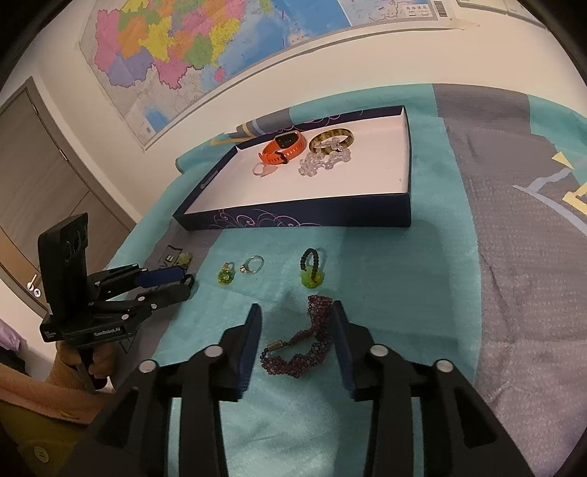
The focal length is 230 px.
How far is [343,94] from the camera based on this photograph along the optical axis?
0.973ft

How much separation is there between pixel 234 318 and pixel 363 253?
0.111 meters

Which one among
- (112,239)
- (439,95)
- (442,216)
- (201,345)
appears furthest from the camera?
(112,239)

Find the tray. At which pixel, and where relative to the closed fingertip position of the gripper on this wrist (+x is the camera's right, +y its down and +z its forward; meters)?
(312, 215), offset (0.013, -0.068, 0.052)

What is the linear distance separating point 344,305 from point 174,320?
0.169 m

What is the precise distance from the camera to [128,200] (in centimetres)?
112.6

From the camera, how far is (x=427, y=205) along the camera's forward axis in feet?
0.503

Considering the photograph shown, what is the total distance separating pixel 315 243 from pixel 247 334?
105 mm

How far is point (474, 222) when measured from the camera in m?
0.125

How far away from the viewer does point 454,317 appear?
9.9 centimetres

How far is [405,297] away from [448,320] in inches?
1.21

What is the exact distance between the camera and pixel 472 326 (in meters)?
0.090

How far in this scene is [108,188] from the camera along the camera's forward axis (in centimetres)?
102.9

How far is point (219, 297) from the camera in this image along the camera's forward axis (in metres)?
0.191

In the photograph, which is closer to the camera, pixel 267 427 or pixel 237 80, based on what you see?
pixel 267 427

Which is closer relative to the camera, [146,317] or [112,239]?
[146,317]

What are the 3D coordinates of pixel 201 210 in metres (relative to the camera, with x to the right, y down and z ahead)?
(-0.138, -0.064, 0.308)

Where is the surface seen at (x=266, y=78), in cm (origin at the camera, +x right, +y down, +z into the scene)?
(-5.4, -32.6, 32.3)
